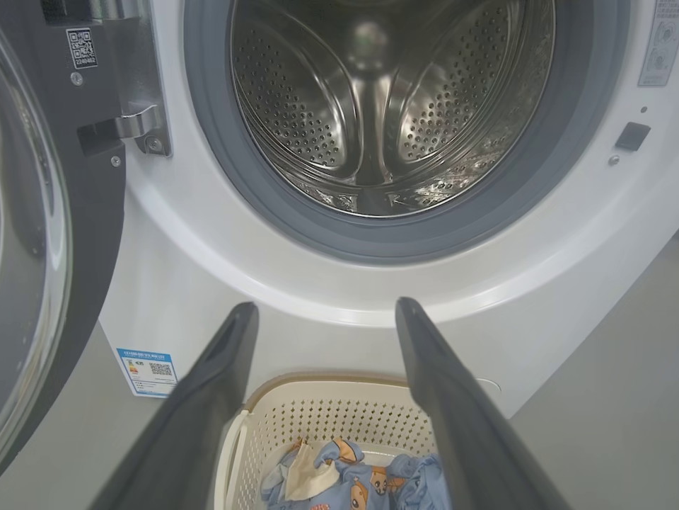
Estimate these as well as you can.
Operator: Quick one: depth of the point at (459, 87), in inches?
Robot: 21.0 inches.
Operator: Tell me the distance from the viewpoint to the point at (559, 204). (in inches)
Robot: 12.7 inches.
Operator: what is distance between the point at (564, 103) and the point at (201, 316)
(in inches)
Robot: 15.5 inches.
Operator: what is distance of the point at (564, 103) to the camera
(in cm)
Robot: 27.6 centimeters.
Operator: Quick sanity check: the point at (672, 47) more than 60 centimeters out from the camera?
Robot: No.
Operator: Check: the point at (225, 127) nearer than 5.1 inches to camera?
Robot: No.
